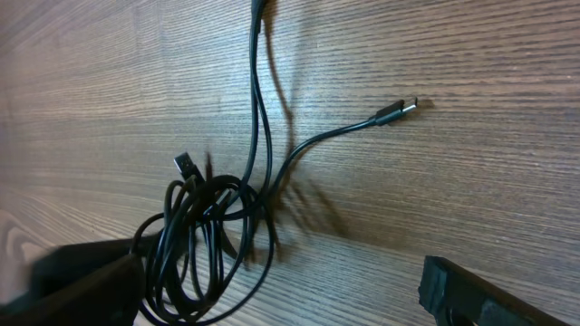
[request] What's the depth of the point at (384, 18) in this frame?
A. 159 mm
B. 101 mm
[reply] A. 159 mm
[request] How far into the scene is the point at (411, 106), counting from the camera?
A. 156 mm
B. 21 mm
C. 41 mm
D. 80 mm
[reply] A. 156 mm
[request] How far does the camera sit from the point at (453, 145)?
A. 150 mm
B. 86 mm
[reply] A. 150 mm
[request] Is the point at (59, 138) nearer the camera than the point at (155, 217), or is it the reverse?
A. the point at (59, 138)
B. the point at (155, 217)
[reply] B. the point at (155, 217)
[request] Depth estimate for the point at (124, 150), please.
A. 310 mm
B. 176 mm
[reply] A. 310 mm
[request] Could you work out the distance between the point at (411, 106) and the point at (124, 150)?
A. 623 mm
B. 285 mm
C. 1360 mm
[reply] B. 285 mm
